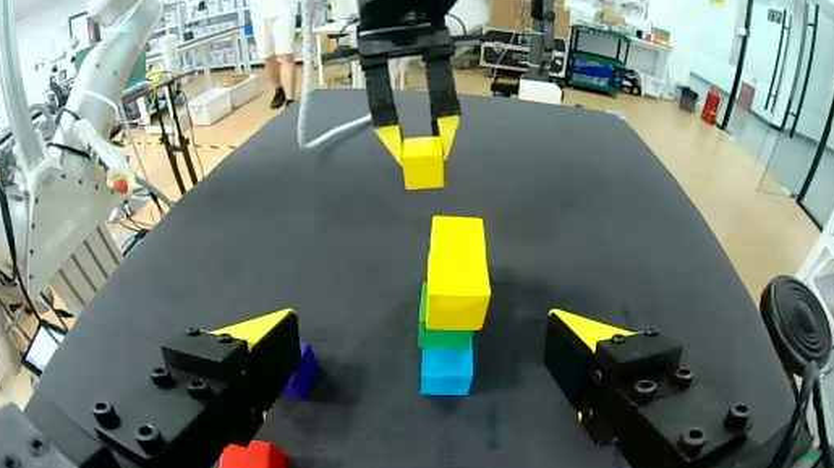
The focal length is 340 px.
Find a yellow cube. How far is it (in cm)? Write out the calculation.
Pixel: (421, 151)
Edges: (422, 138), (422, 188)
Size in the image = 188 − 138 = 50 px
Physical size ≈ 4.0 cm
Depth = focal length × physical size / size in the image = 340 × 4.0 / 50 = 27.2 cm
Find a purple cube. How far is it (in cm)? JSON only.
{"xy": [300, 384], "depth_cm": 17.6}
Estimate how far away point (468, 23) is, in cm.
392.3
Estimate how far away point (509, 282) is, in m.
0.275
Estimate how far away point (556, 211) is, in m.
0.362
